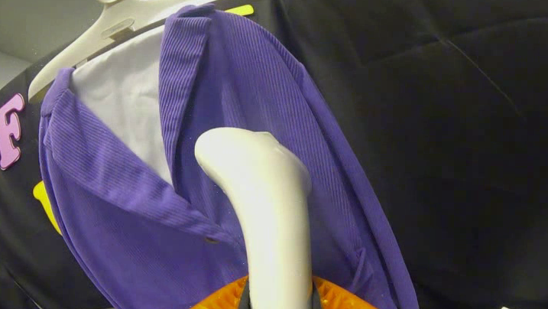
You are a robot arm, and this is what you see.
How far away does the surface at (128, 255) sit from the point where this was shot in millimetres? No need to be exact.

~212 mm.

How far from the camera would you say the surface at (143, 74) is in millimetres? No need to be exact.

~218 mm.

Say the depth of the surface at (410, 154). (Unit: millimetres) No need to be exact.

~694 mm.

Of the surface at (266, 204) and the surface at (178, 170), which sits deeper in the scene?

The surface at (178, 170).

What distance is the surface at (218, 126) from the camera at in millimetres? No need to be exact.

~208 mm.

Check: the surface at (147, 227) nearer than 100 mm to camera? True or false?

False.

